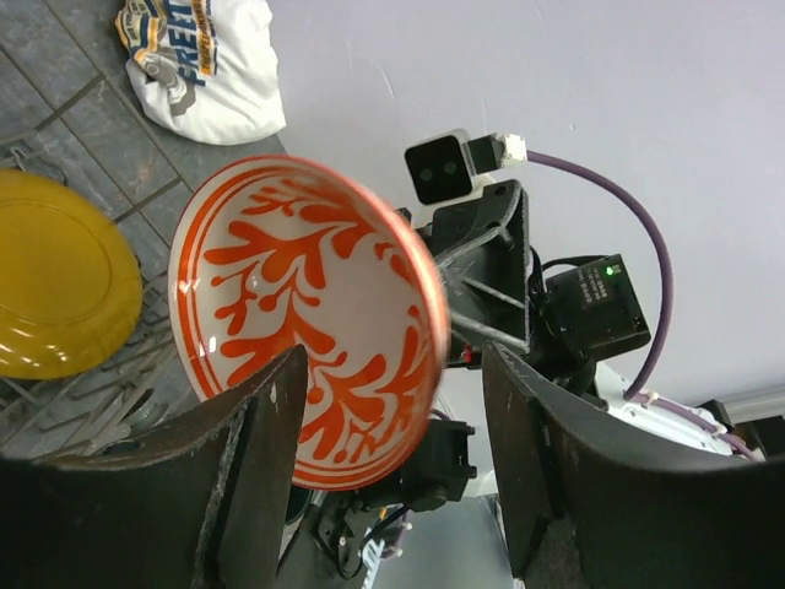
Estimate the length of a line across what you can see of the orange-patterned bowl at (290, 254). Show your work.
Physical size ≈ 11.1 cm
Edge pixels: (187, 205), (425, 420)
Size in pixels = sqrt((425 - 187)^2 + (420 - 205)^2) = 321 px
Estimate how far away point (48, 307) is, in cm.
31.0
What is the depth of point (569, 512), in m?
0.074
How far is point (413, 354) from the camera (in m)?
0.179
